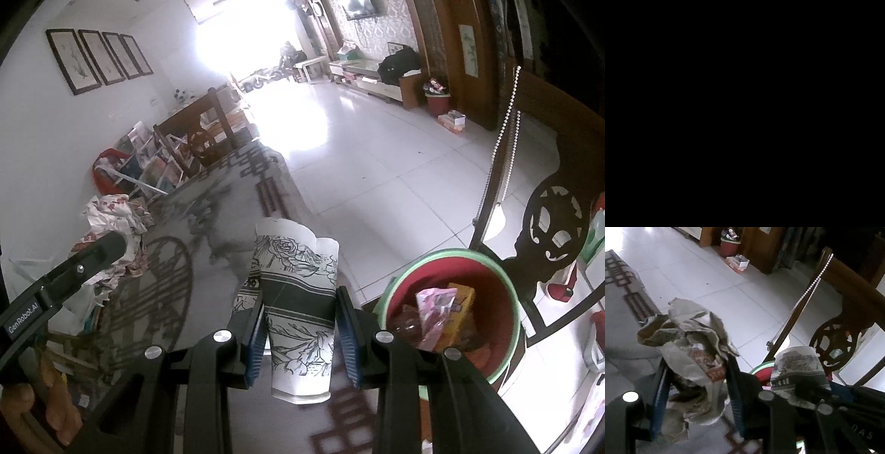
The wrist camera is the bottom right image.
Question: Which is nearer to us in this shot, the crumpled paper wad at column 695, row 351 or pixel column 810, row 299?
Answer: The crumpled paper wad at column 695, row 351.

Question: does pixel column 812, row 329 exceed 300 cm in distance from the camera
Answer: No.

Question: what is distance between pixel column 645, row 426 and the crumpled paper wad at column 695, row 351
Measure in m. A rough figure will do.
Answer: 0.05 m.

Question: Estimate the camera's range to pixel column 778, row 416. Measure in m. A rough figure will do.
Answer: 0.07 m.

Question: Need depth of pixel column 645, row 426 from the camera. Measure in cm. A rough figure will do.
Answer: 6 cm.

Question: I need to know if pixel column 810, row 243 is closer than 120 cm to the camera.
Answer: No.

